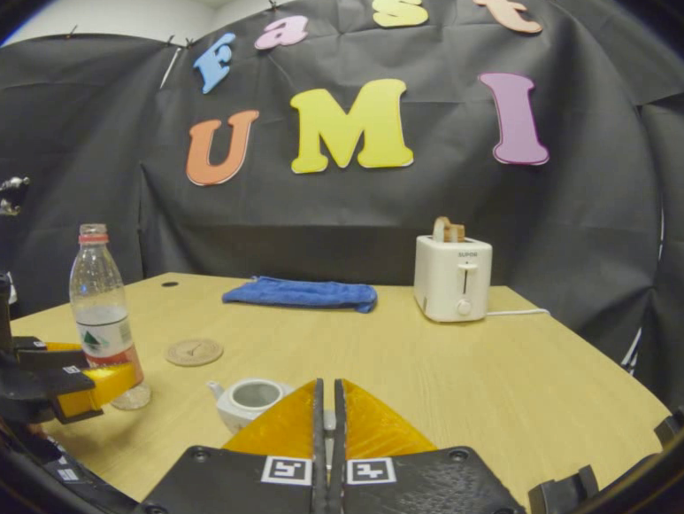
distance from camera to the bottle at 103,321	0.18m
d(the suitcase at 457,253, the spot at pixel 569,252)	Not found
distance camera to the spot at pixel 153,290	0.70m
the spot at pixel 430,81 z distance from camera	0.63m
